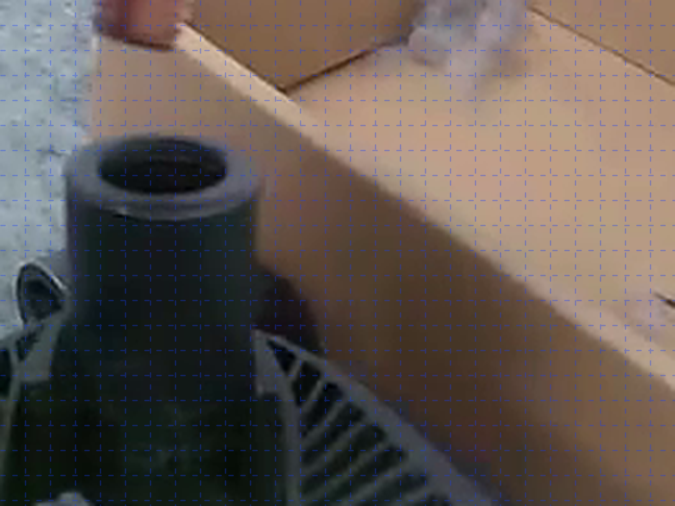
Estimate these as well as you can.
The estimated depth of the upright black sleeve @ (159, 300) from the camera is 0.107 meters.
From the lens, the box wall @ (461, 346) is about 0.174 meters away.
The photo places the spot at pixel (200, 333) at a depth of 0.110 meters.
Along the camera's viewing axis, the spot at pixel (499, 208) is 0.246 meters out.
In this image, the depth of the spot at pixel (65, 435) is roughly 0.117 meters.
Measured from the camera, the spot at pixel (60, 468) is 0.118 meters away.
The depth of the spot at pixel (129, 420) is 0.114 meters.
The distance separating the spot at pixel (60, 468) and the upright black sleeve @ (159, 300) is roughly 0.023 meters.
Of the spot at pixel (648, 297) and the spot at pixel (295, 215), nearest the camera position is the spot at pixel (295, 215).
